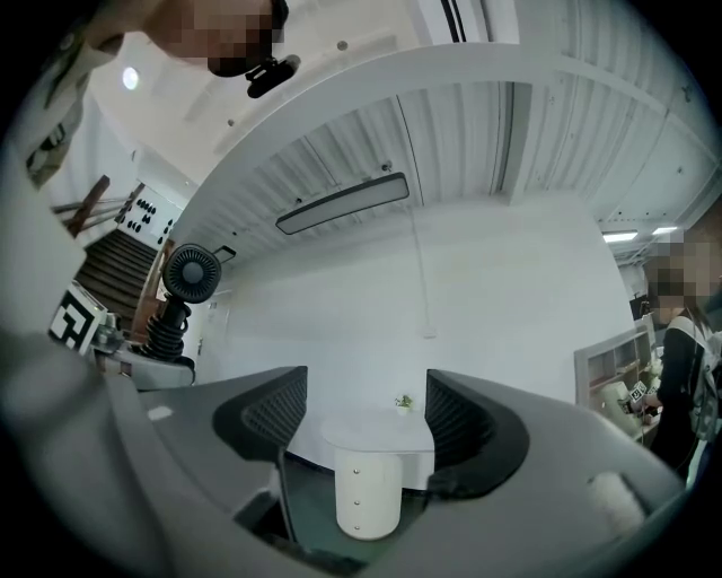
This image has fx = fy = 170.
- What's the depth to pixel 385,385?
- 1.135 m.
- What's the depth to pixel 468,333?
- 1.056 m.
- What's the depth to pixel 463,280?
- 1.204 m.
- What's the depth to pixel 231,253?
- 1.806 m.
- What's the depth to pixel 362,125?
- 0.881 m.
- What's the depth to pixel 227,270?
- 2.759 m.
